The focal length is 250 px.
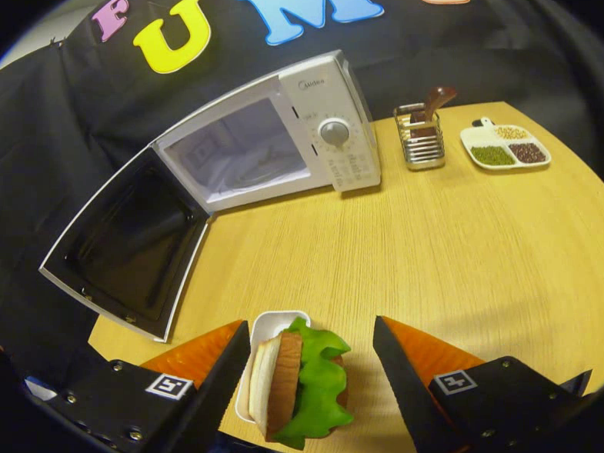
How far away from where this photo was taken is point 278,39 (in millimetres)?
487

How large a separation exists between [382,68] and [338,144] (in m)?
0.41

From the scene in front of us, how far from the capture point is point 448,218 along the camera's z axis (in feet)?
0.98

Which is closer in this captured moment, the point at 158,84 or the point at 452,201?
the point at 452,201

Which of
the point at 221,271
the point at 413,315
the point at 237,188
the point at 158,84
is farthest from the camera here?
the point at 158,84

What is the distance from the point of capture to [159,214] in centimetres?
38.9

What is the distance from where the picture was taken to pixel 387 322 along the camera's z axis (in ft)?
0.44

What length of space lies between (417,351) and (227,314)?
0.959 feet

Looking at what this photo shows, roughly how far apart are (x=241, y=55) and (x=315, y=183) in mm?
525

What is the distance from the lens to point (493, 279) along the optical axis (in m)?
0.21

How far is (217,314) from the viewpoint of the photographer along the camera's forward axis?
1.094ft

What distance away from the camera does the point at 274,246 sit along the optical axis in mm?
394

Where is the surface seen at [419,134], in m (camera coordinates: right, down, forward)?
(0.195, -0.173, 0.349)

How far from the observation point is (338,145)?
34.3 cm

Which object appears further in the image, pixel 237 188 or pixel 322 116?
pixel 237 188

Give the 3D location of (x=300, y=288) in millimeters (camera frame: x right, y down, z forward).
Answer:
(-2, 94, 317)

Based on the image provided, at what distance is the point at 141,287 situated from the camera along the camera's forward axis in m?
0.31

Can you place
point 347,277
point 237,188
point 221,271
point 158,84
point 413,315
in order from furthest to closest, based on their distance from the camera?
1. point 158,84
2. point 237,188
3. point 221,271
4. point 347,277
5. point 413,315

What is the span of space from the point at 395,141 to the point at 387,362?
516 mm

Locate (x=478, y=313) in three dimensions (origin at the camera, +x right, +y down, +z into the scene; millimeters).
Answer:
(186, 106, 196)

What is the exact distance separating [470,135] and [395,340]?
0.48 m

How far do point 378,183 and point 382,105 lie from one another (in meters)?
0.38

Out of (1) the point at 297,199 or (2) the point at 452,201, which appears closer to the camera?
(2) the point at 452,201
